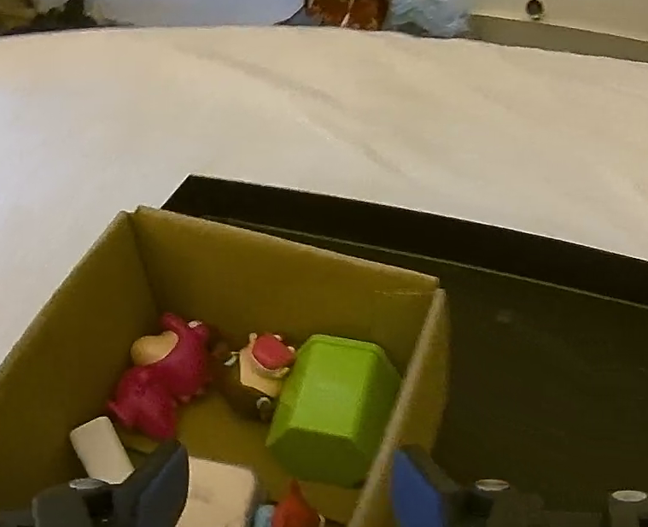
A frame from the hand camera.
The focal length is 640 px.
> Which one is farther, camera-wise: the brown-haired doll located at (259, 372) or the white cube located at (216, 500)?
the brown-haired doll
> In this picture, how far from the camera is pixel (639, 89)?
50.3cm
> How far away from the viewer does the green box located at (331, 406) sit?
25.8cm
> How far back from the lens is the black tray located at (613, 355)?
32.8cm
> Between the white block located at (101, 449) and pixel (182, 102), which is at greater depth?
pixel (182, 102)
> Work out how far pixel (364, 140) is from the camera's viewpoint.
47.5cm
